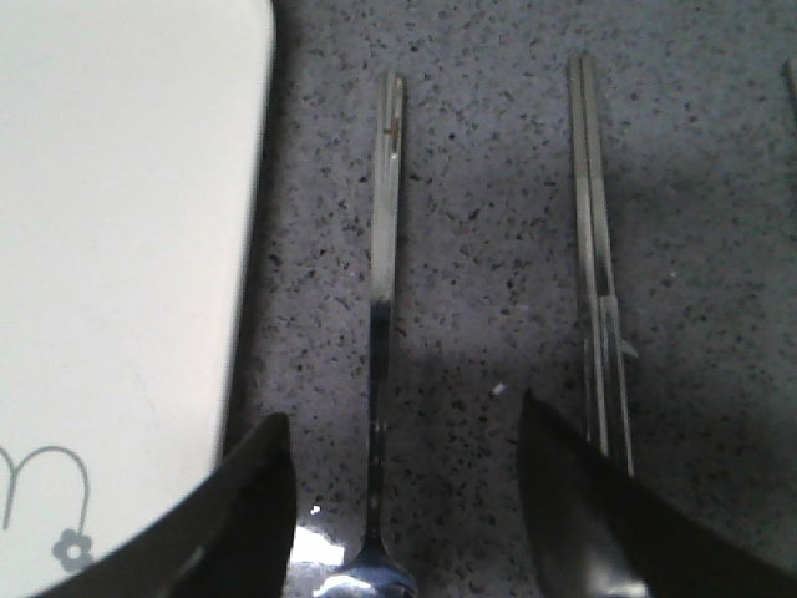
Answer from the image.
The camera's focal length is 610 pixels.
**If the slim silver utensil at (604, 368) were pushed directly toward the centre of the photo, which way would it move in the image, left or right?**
left

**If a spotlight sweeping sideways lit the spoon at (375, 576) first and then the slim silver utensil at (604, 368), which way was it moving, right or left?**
right

